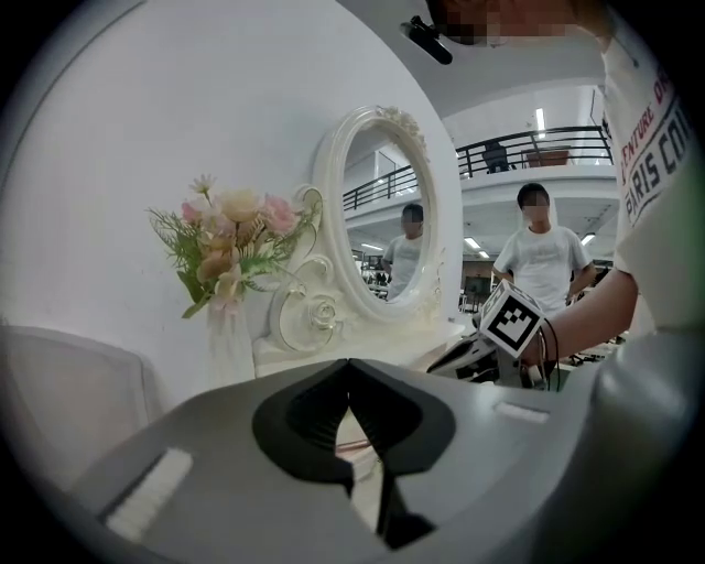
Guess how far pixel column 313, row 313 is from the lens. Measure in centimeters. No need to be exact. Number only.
29
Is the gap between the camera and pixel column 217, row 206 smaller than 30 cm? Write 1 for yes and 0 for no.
1
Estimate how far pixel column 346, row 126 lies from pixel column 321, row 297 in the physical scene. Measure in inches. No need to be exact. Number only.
16
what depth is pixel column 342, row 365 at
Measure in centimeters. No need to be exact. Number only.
9
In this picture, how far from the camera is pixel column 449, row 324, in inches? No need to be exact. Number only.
25
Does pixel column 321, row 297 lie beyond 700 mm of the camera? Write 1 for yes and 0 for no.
0
